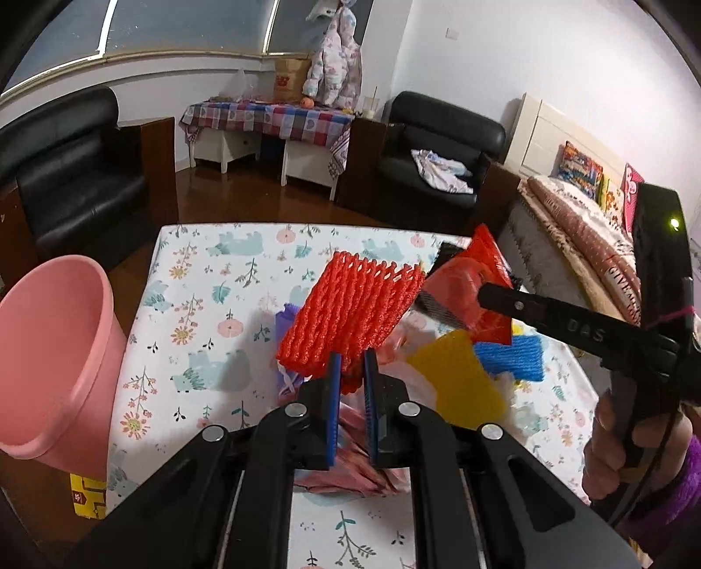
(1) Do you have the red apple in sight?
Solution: No.
(2) Roughly how far is the point at (345,180) from the point at (490,223) in the actual scene?
Solution: 0.82 metres.
